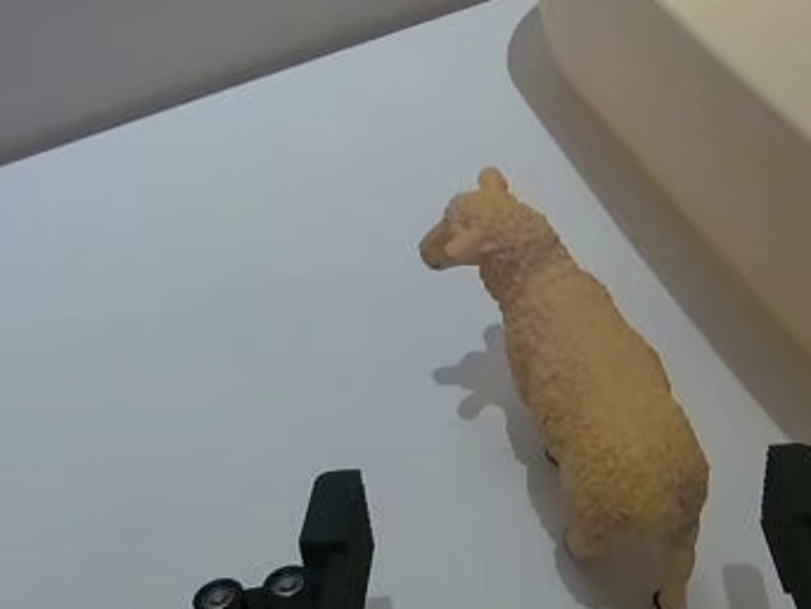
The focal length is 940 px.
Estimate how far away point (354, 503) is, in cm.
17.0
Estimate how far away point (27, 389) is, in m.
0.263
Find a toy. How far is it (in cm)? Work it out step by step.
Pixel: (594, 385)
Endpoints: (479, 185), (687, 600)
Span in pixels = sqrt((687 - 479)^2 + (600 - 185)^2) = 464 px
Actual span: about 9.8 cm
Distance = focal length * actual span / span in pixels = 940 * 9.8 / 464 = 19.9 cm
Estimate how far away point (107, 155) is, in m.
0.328
